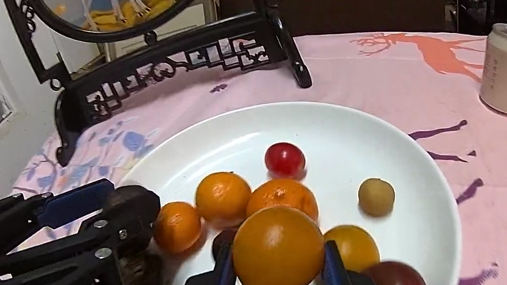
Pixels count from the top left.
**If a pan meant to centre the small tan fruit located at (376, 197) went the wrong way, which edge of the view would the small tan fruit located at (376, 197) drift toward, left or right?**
right

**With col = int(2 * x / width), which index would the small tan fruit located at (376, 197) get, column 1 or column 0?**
column 1

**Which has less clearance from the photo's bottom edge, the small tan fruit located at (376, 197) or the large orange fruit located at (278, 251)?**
the large orange fruit

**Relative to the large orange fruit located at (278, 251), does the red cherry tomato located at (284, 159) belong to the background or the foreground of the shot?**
the background

